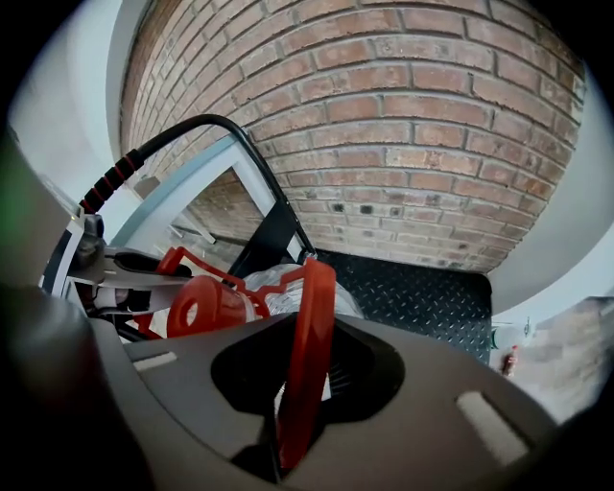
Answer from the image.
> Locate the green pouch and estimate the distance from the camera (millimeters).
Green pouch not visible.
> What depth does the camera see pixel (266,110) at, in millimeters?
272 millimetres.
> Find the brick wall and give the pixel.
(403,144)
